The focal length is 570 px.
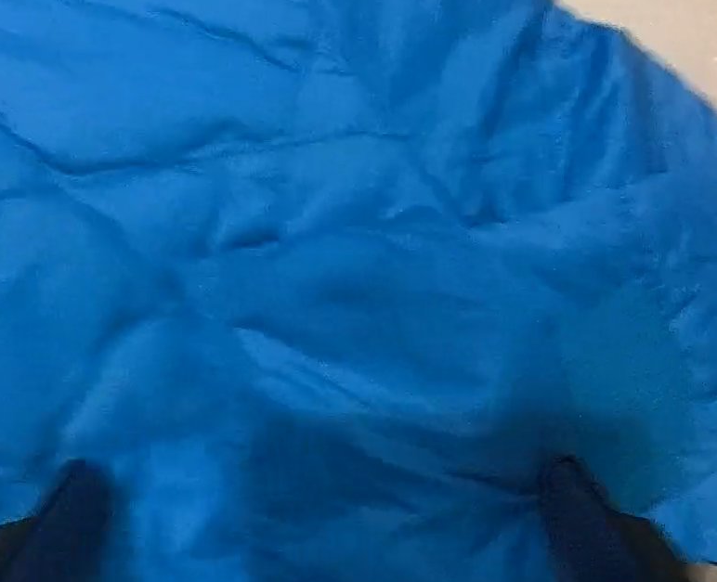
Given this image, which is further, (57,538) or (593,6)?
(593,6)

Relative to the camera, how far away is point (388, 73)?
0.15 meters

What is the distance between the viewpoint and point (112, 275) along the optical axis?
11.4 cm

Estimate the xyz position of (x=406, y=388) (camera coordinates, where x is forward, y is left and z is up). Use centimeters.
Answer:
(12.9, -1.1, -2.2)

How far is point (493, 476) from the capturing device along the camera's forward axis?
132 millimetres

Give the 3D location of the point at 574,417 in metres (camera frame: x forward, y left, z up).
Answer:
(0.143, -0.058, -0.034)

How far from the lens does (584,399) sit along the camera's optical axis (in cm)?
14.5

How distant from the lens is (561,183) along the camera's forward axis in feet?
0.51

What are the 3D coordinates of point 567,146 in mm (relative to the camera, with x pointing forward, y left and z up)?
(157, -62, 43)

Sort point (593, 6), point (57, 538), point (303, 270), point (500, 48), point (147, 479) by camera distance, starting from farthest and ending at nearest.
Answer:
point (593, 6) → point (500, 48) → point (303, 270) → point (147, 479) → point (57, 538)

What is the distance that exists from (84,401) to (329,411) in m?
0.05

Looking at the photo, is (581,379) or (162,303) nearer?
(162,303)

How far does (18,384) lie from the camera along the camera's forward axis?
10.2 centimetres

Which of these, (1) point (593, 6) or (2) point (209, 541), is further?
(1) point (593, 6)

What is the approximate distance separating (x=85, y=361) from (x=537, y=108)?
5.51 inches

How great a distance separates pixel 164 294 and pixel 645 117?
15.8 cm

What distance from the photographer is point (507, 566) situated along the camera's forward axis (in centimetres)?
12.8

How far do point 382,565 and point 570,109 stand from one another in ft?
0.46

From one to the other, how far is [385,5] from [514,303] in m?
0.09

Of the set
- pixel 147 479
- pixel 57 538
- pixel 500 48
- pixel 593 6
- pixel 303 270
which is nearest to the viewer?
pixel 57 538

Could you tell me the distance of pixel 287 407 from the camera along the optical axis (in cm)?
12.1

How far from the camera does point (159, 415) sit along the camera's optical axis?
11.1cm

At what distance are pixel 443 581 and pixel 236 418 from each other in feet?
0.20
